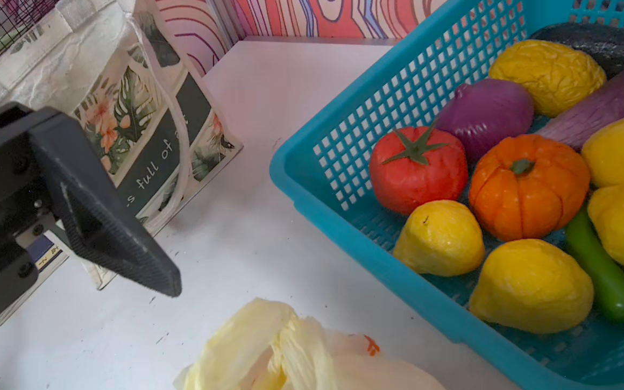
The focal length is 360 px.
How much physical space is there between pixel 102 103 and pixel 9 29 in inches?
9.80

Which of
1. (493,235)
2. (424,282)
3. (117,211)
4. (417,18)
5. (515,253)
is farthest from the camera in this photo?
(417,18)

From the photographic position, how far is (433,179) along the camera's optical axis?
33.4 cm

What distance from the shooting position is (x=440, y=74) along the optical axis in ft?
1.33

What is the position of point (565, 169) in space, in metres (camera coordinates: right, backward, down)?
(0.165, -0.307, -0.015)

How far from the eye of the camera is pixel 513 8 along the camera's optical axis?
43.1 cm

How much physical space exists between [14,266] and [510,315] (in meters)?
0.29

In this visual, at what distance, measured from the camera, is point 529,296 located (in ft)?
0.86

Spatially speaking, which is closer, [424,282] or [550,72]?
[424,282]

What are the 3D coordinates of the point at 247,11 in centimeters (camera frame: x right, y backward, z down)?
(-14.4, -77.0, -35.8)

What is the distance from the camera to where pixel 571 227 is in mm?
323

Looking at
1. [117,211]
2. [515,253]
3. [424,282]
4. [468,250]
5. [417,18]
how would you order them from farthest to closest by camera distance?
[417,18] → [468,250] → [515,253] → [424,282] → [117,211]

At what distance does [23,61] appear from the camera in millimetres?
378

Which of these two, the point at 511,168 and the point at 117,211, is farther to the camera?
the point at 511,168

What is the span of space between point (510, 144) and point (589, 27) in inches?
6.33

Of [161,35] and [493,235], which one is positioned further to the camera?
[161,35]

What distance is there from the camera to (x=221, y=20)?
2.586ft

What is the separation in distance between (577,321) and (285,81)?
1.554ft

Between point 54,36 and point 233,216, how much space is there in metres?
0.31

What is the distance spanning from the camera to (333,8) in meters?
0.65

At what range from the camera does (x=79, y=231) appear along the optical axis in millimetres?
142

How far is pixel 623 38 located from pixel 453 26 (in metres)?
0.13

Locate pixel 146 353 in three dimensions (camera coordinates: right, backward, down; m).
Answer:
(-0.183, -0.359, 0.166)
